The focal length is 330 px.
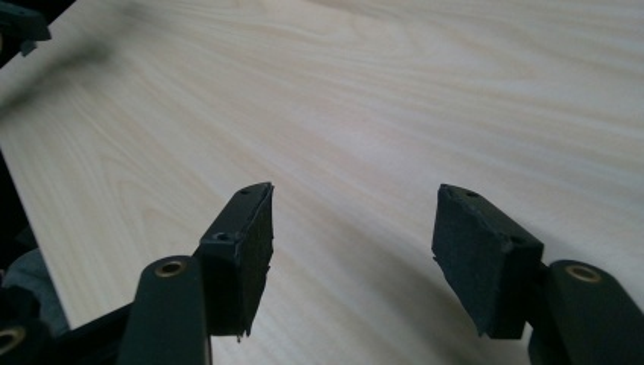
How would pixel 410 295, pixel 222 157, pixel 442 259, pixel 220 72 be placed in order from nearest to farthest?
1. pixel 442 259
2. pixel 410 295
3. pixel 222 157
4. pixel 220 72

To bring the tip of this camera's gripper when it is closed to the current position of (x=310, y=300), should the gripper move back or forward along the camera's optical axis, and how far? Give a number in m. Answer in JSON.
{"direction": "forward", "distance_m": 0.024}

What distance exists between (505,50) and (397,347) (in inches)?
5.68

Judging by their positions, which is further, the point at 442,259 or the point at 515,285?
the point at 442,259

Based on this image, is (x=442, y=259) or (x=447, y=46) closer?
(x=442, y=259)

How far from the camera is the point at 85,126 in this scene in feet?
0.933

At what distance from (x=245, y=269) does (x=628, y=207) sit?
128 millimetres

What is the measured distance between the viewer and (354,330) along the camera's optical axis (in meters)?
0.124

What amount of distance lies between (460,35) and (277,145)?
0.115 metres

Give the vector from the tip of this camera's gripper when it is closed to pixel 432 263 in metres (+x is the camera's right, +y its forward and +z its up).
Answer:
(0.033, 0.014, -0.025)

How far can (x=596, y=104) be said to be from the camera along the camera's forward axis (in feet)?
0.432

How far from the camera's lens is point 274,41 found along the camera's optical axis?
0.771 feet

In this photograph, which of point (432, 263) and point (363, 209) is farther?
point (363, 209)

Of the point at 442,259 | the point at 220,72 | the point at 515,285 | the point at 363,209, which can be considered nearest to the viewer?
the point at 515,285

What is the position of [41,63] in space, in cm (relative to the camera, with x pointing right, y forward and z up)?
(-34.7, 40.7, 14.8)

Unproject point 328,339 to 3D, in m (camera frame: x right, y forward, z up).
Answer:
(0.003, 0.126, -0.060)

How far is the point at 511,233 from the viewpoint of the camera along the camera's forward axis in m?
0.070

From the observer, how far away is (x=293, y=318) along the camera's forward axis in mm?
135

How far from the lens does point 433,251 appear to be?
0.119 m

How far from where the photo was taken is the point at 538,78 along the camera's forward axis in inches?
5.76

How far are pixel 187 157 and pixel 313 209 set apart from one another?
0.102 meters

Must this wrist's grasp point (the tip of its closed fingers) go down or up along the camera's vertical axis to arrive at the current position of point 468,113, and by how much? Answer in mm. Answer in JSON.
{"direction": "up", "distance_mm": 38}

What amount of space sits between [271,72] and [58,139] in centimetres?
21.7

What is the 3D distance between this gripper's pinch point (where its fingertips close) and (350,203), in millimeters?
39

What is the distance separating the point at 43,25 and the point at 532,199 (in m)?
0.359

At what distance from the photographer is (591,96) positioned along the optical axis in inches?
5.27

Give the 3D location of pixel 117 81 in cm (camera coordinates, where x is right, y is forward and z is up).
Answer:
(-18.8, 30.3, 9.3)
